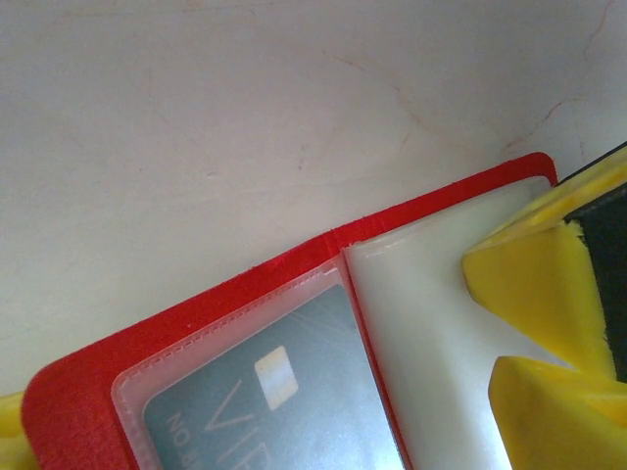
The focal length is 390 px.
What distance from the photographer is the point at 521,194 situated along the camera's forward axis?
12.5 cm

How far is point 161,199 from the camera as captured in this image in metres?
0.09

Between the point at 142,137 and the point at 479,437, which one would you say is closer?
the point at 142,137

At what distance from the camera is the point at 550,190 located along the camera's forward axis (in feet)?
0.40

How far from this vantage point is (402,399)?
10.5cm

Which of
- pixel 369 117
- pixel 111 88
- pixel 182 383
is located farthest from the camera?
pixel 369 117

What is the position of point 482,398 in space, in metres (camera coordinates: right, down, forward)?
(0.051, 0.049, 0.115)

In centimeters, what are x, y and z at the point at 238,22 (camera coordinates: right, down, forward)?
(-2.0, -5.6, 10.0)

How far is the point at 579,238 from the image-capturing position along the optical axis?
0.07 meters

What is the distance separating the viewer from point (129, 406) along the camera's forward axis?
0.200 ft

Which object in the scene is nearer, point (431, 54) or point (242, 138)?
point (242, 138)

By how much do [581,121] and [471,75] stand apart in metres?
0.05

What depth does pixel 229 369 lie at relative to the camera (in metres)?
0.07

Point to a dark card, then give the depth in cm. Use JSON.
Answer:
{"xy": [245, 410], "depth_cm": 7.5}

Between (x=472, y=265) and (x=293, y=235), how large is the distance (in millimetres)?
51

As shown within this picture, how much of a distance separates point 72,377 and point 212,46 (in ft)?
0.27

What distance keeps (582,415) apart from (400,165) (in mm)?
75

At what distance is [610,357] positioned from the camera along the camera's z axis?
0.08 m
